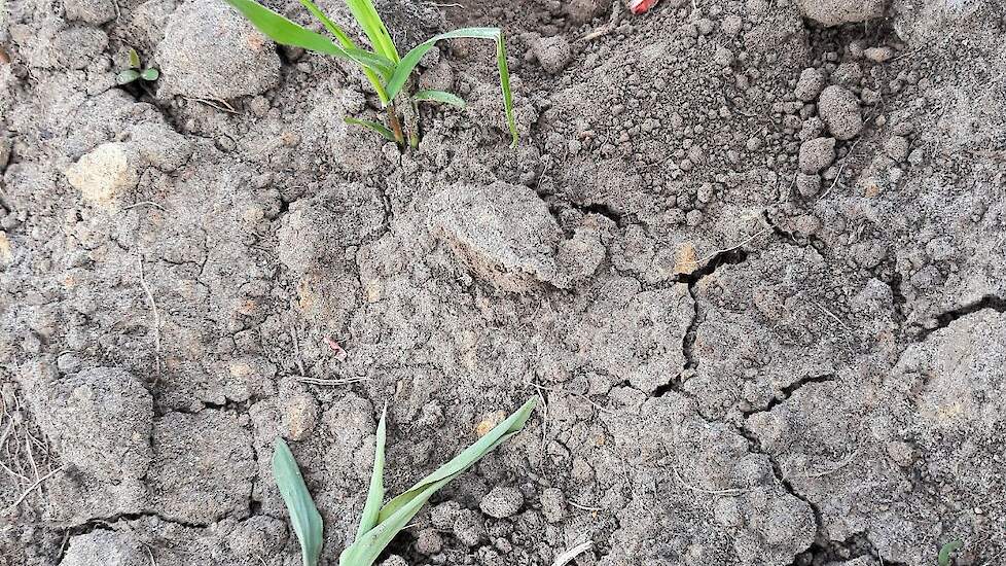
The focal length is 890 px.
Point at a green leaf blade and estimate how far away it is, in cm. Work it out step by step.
Position in the image: (466, 457)
Opposite edges: (378, 521), (536, 403)
Span in the image = sqrt((536 - 378)^2 + (521 - 403)^2) = 197 px
Physical span: about 7.5 cm
Distance = focal length * physical span / span in the image = 890 * 7.5 / 197 = 33.9 cm
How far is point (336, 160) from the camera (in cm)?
38.8
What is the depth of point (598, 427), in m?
0.35
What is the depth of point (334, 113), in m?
0.39
